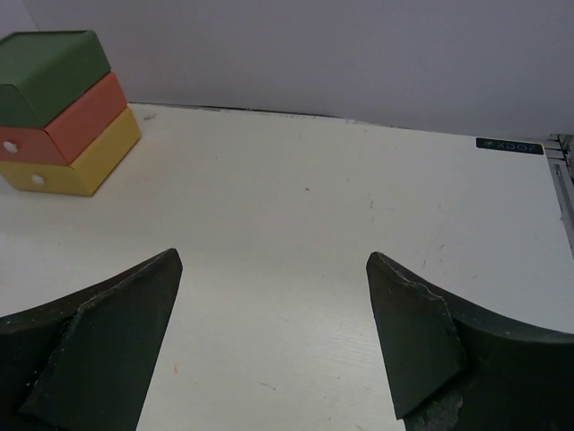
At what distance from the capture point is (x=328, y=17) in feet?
2.087

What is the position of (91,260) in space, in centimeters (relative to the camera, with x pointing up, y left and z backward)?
(-6.2, 30.5, -54.5)

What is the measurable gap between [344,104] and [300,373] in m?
0.562

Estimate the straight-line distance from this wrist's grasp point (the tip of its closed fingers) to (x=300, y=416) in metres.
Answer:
0.290

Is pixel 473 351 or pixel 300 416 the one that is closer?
pixel 473 351

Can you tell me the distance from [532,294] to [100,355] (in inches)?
19.65

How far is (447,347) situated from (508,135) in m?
0.750

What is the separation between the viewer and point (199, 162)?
692 mm

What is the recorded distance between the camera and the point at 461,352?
0.233ft

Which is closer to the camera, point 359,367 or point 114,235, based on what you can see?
point 359,367

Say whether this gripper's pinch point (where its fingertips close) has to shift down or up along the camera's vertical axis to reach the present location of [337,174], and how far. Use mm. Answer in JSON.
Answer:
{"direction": "up", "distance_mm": 99}

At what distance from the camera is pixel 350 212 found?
0.561 m

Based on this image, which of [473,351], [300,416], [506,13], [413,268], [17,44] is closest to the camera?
[473,351]

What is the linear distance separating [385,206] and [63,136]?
0.540 meters

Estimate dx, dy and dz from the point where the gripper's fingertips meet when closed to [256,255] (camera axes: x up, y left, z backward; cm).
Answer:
(-3.4, 3.8, -37.0)

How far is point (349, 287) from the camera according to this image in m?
0.468

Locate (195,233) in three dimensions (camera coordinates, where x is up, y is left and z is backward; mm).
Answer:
(-19, 148, -563)

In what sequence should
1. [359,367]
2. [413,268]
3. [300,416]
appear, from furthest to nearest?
[413,268] > [359,367] > [300,416]

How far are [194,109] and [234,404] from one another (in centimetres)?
70.6

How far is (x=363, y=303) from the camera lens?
44.9cm

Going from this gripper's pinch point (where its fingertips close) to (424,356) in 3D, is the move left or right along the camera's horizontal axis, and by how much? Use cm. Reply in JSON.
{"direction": "right", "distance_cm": 4.2}

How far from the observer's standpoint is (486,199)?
552 mm

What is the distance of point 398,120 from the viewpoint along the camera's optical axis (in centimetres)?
73.8

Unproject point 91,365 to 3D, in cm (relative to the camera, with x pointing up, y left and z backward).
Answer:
(-3.5, 4.7, -8.4)

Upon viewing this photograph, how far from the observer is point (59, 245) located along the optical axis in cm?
57.5

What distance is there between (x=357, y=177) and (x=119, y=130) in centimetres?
48.0

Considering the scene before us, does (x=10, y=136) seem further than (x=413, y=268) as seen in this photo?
Yes
